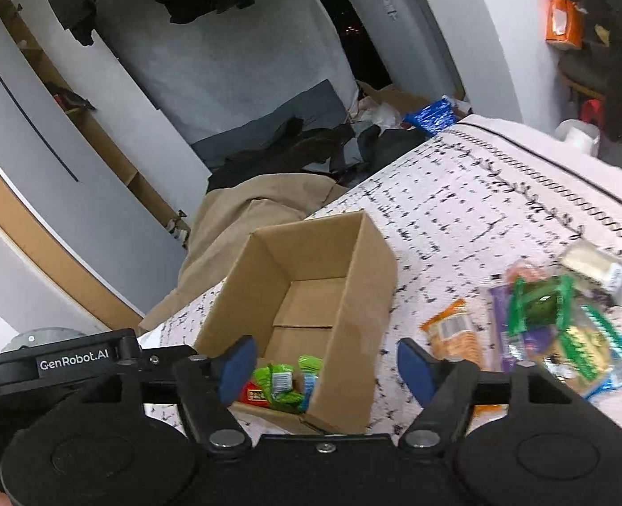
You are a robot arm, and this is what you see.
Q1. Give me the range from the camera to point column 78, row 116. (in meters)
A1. approx. 1.32m

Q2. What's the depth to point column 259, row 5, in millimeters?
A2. approx. 1415mm

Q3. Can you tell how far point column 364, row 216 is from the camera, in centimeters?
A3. approx. 30cm

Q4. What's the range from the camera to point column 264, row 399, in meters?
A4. approx. 0.30m

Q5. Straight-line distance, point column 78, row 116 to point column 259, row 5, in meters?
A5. approx. 1.13m

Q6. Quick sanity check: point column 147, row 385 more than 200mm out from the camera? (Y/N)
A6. N

